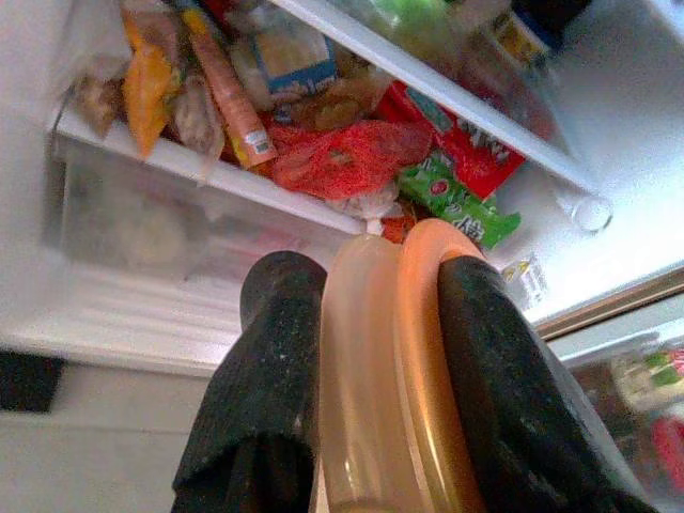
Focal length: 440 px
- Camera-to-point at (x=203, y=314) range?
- 26.9 inches
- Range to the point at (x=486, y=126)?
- 15.5 inches
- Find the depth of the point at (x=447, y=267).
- 3.4 inches
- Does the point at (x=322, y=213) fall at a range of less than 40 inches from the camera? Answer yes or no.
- yes
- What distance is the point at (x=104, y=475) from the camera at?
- 23.4 inches
